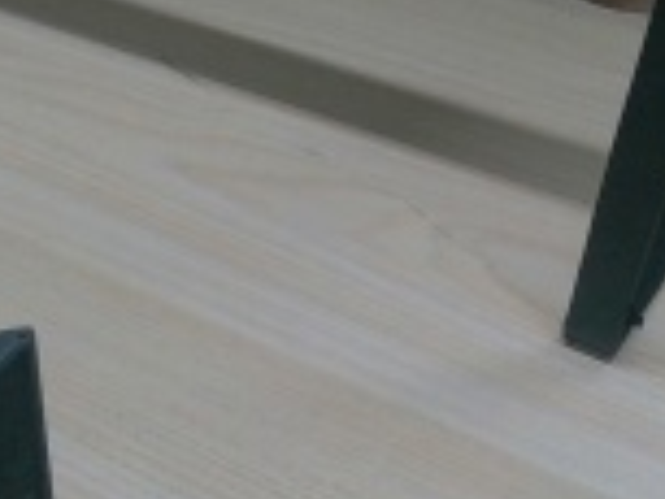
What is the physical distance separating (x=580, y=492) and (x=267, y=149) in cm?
9.6

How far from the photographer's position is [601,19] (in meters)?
0.275

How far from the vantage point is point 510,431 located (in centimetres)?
11.9

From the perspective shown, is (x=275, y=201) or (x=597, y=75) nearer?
(x=275, y=201)

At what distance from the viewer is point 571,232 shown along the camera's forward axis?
0.543 ft

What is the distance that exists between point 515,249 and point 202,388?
0.062 meters

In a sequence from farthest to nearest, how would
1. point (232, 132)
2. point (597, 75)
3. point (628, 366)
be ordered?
point (597, 75) → point (232, 132) → point (628, 366)

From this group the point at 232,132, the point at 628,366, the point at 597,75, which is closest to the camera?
the point at 628,366

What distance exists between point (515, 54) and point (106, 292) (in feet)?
0.468

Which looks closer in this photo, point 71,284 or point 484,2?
point 71,284

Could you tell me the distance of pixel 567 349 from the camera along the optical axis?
0.135 m

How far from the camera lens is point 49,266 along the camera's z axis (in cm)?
14.3

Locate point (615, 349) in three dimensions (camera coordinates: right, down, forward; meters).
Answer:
(0.040, 0.014, 0.132)

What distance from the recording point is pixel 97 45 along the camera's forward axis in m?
0.219

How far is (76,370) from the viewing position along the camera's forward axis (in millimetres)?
123

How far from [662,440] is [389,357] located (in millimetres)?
38

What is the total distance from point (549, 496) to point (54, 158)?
0.107 m

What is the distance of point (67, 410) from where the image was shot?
117 millimetres

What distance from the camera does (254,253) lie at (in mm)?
151

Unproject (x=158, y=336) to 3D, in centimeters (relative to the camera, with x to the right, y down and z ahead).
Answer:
(-2.4, 1.2, 13.1)

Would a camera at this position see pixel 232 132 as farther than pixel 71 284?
Yes

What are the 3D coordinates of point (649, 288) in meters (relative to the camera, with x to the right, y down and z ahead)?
(0.050, 0.006, 0.148)

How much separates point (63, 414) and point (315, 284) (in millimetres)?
44
